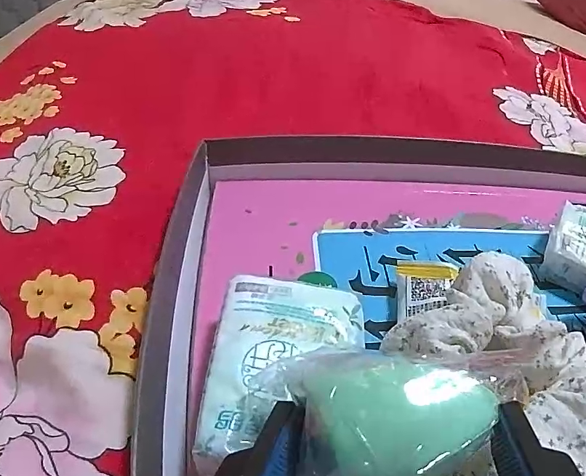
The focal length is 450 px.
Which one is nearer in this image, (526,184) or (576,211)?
(576,211)

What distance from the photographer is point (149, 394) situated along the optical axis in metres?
0.142

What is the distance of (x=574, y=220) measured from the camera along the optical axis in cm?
21.8

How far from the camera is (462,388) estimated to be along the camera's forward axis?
0.103m

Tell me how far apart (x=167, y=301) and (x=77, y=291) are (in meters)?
0.055

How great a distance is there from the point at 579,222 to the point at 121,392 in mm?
250

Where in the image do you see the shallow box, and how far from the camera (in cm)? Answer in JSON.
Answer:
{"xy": [174, 254], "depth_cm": 19.6}

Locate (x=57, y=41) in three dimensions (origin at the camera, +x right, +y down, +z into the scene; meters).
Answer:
(-0.282, -0.228, 0.429)

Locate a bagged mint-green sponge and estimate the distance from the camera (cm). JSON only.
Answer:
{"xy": [400, 421], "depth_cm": 9.8}

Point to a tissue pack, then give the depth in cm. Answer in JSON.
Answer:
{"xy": [262, 349], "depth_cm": 14.9}

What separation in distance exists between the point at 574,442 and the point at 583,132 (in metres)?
0.358

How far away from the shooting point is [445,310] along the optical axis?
142mm

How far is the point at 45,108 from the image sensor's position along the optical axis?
323 millimetres

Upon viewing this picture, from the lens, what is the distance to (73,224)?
22.9 centimetres

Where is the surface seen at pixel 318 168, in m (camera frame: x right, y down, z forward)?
(0.015, -0.042, 0.274)

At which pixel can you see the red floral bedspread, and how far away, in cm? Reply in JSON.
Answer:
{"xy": [298, 80], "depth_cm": 37.0}

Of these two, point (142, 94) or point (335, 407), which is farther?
point (142, 94)

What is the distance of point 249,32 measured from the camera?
0.442 metres

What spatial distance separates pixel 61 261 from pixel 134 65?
0.807 ft

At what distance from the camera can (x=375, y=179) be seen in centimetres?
27.7

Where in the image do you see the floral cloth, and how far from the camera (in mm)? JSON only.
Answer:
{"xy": [552, 378], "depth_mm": 126}

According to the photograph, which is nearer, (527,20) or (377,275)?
(377,275)
